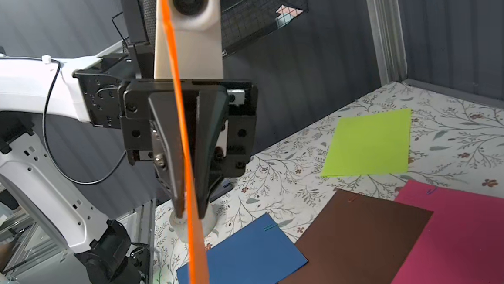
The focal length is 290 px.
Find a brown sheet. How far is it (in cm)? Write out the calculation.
Position in the image: (356, 243)
Edges: (311, 223), (395, 274)
Span in the image = √((395 − 311)² + (274 − 223)²) = 98 px
Real span ≈ 14.3 cm
Distance from the camera = focal length × real span ÷ span in the image = 290 × 14.3 ÷ 98 = 42.3 cm
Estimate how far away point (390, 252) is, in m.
0.405
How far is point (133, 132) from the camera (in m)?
0.217
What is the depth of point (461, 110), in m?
0.552
